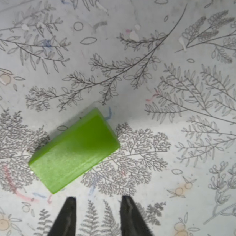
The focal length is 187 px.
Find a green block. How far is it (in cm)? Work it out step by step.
Position in the image: (74, 149)
Edges: (38, 178), (109, 126)
Apparent size = √((109 - 38)² + (178 - 126)²) = 88 px
True size ≈ 6.1 cm
Depth = focal length × true size / apparent size = 187 × 6.1 / 88 = 13.0 cm
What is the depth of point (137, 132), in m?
0.145
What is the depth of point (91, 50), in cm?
13.1
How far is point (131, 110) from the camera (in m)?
0.141
